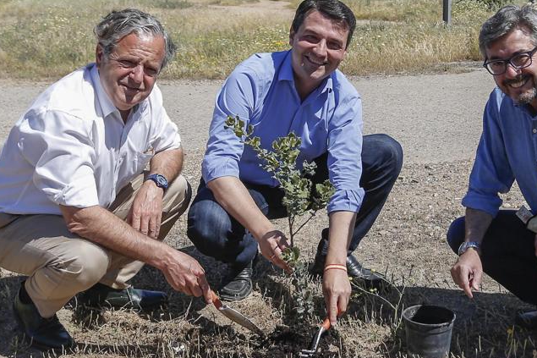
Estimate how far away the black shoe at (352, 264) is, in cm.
402.3
